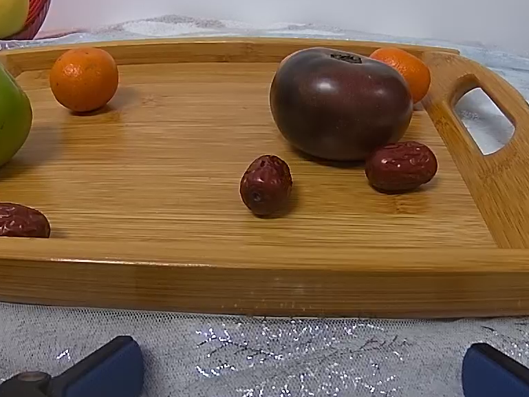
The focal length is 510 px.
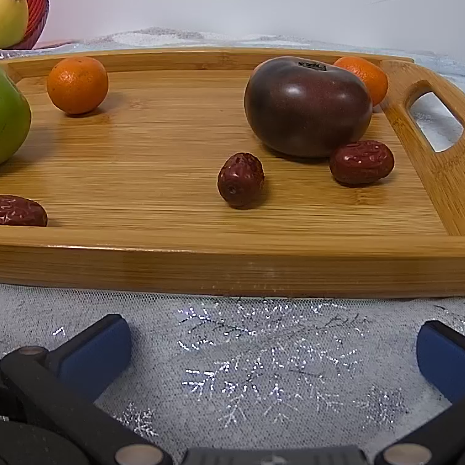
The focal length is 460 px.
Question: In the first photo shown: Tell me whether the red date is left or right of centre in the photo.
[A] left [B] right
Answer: A

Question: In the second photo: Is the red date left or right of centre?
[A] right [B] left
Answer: A

